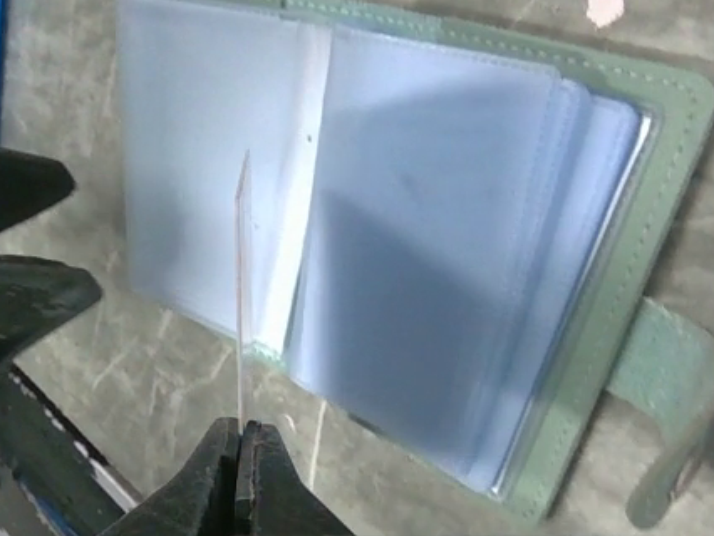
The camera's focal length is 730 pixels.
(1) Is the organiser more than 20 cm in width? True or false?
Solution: False.
